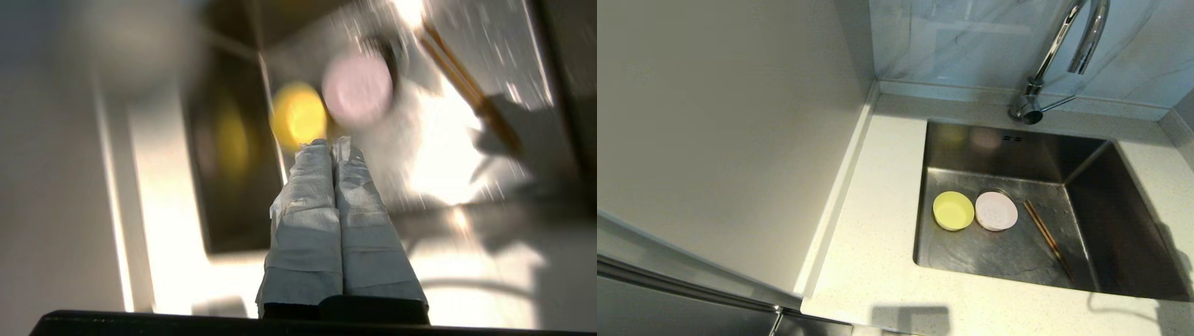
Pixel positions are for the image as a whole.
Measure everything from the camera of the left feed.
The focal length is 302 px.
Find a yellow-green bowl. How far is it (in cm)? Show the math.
Location: (299, 115)
Edge pixels: (271, 127), (323, 103)
Apparent size = sqrt((323 - 271)**2 + (127 - 103)**2) = 57 px
True size ~ 11.5 cm
Distance from the camera = focal length * true size / apparent size = 302 * 11.5 / 57 = 60.9 cm
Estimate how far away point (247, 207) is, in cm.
55.6
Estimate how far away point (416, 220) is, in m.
0.492
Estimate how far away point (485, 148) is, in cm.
44.1
